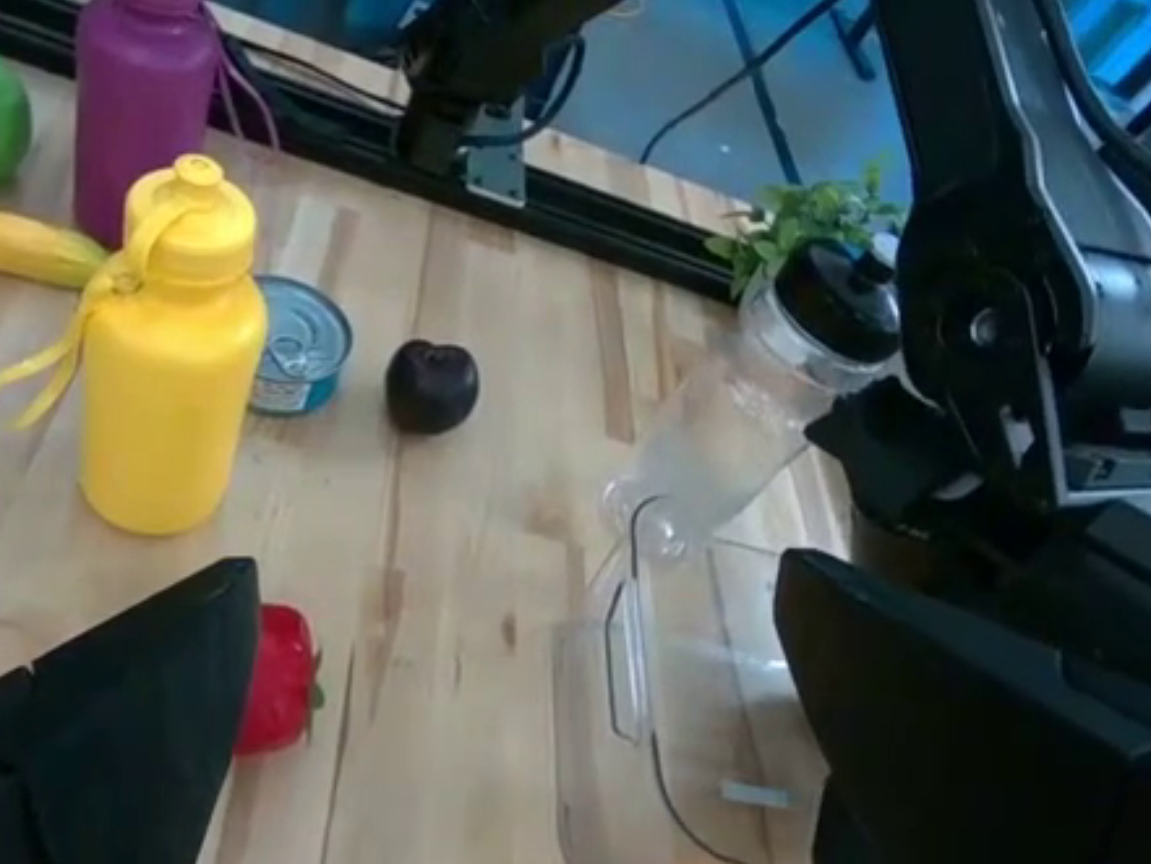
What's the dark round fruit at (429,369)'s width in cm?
Approximately 5.2 centimeters
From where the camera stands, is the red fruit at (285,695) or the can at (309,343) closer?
The red fruit
